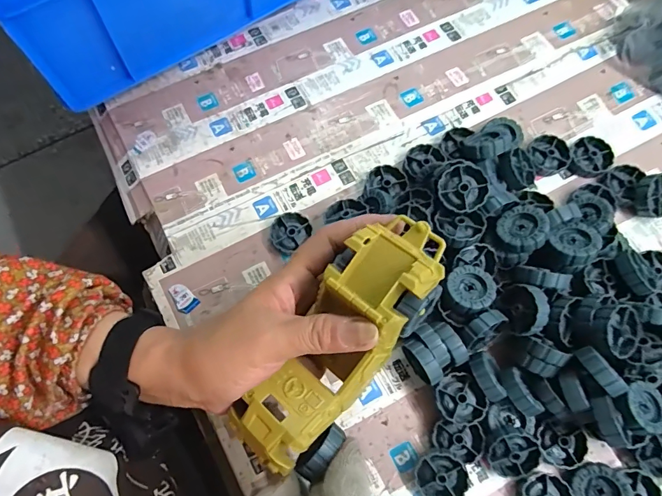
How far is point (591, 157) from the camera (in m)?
0.385
